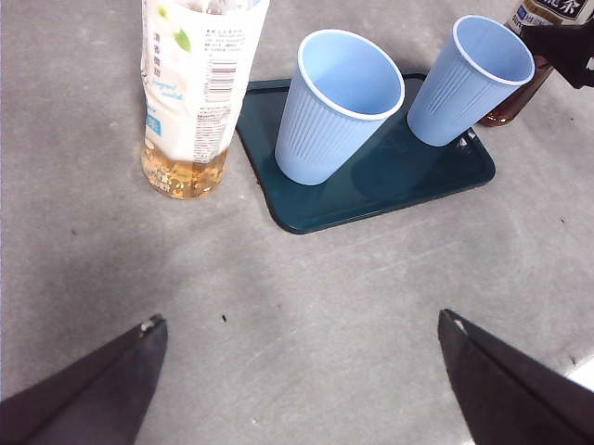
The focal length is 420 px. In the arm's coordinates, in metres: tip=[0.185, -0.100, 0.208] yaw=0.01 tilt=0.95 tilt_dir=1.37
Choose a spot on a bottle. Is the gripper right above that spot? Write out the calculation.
Bottle: pixel (199, 42)
Going straight down, the gripper lands at: (224, 420)
Error right in the picture ≈ -0.047 m
Error up in the picture ≈ 0.151 m
Picture right, in the arm's axes = (cos(yaw), sin(yaw)) = (cos(0.01), sin(0.01)) = (1.000, 0.010)
Picture up, in the arm's axes = (-sin(yaw), cos(yaw)) = (-0.010, 1.000)
Move = error right × picture right + error up × picture up = -0.047 × (1.000, 0.010) + 0.151 × (-0.010, 1.000) = (-0.049, 0.151) m
New position = tip + move = (0.185, -0.100) + (-0.049, 0.151) = (0.136, 0.051) m
Length of the move = √((-0.049)² + 0.151²) = 0.159 m
Lined up (within 0.02 m)? 0.159 ≥ 0.02, so no
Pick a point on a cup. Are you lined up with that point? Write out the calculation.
Cup: pixel (347, 85)
Going straight down, the gripper lands at: (224, 420)
Error right in the picture ≈ 0.066 m
Error up in the picture ≈ 0.244 m
Picture right, in the arm's axes = (cos(yaw), sin(yaw)) = (cos(0.01), sin(0.01)) = (1.000, 0.010)
Picture up, in the arm's axes = (-sin(yaw), cos(yaw)) = (-0.010, 1.000)
Move = error right × picture right + error up × picture up = 0.066 × (1.000, 0.010) + 0.244 × (-0.010, 1.000) = (0.064, 0.245) m
New position = tip + move = (0.185, -0.100) + (0.064, 0.245) = (0.249, 0.145) m
Length of the move = √(0.064² + 0.245²) = 0.253 m
Lined up (within 0.02 m)? 0.253 ≥ 0.02, so no
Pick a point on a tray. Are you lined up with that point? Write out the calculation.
Tray: pixel (396, 171)
Going straight down, the gripper lands at: (224, 420)
Error right in the picture ≈ 0.153 m
Error up in the picture ≈ 0.237 m
Picture right, in the arm's axes = (cos(yaw), sin(yaw)) = (cos(0.01), sin(0.01)) = (1.000, 0.010)
Picture up, in the arm's axes = (-sin(yaw), cos(yaw)) = (-0.010, 1.000)
Move = error right × picture right + error up × picture up = 0.153 × (1.000, 0.010) + 0.237 × (-0.010, 1.000) = (0.151, 0.239) m
New position = tip + move = (0.185, -0.100) + (0.151, 0.239) = (0.336, 0.139) m
Length of the move = √(0.151² + 0.239²) = 0.283 m
Lined up (within 0.02 m)? 0.283 ≥ 0.02, so no
